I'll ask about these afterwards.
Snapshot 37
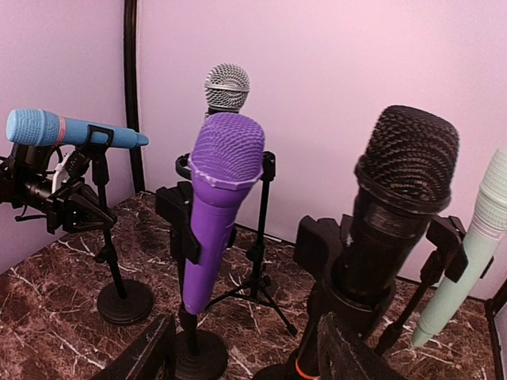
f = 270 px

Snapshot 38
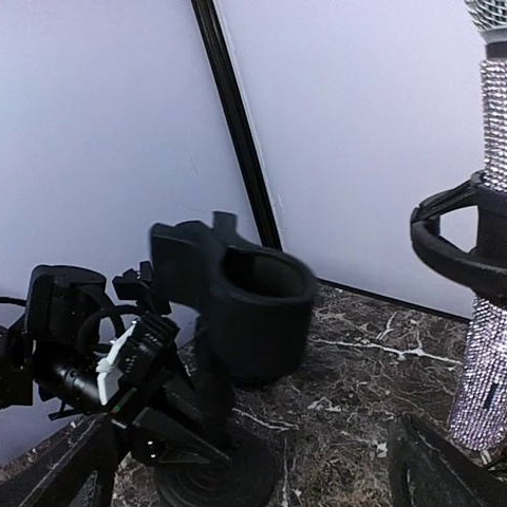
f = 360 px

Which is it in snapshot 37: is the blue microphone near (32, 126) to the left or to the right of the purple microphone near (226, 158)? left
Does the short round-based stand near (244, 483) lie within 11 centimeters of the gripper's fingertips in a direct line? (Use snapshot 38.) Nope.
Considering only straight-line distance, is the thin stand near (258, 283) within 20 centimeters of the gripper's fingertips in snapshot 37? Nope.
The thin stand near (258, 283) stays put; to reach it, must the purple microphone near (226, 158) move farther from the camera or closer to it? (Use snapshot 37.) farther
